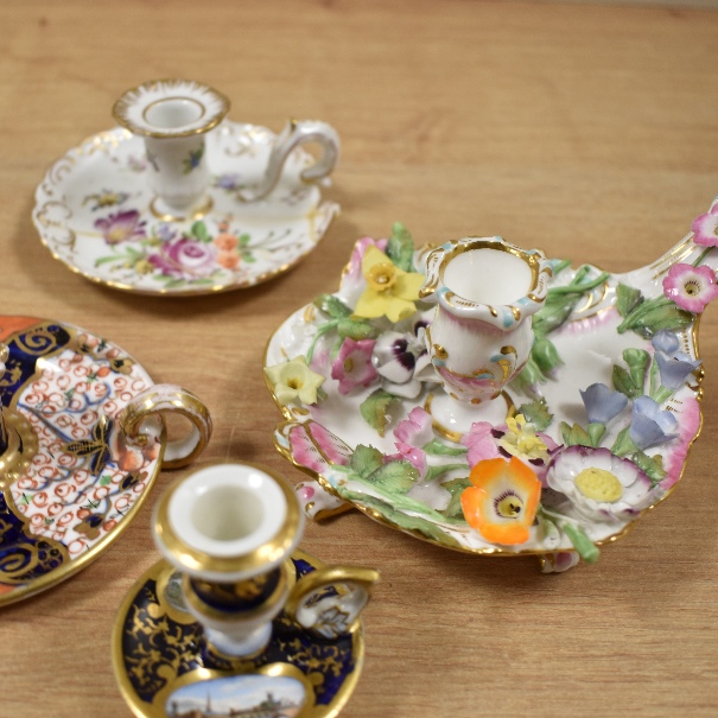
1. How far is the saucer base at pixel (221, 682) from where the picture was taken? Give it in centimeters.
It's about 36.3 cm away.
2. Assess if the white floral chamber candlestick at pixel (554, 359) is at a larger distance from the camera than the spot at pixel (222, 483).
yes
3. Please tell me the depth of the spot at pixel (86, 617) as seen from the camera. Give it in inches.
About 15.3 in from the camera.
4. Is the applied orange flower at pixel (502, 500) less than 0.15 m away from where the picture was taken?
no
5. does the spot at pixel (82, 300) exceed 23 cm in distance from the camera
yes
